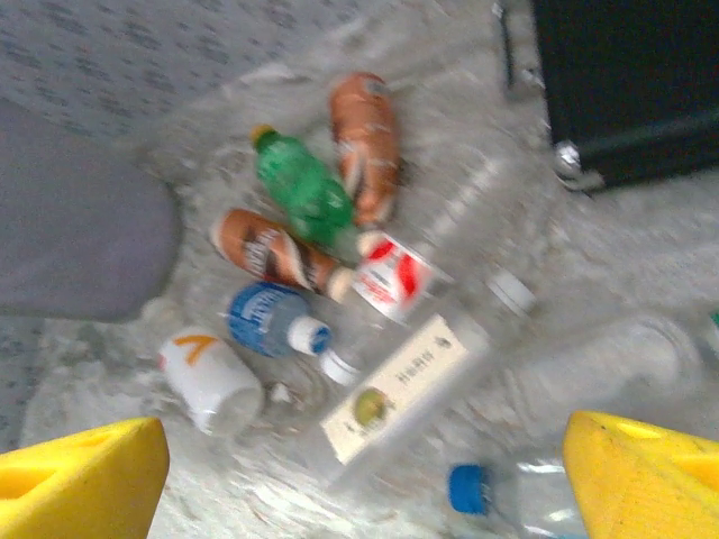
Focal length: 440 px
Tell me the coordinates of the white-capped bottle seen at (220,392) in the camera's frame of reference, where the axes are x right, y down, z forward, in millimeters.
-123, 108, 384
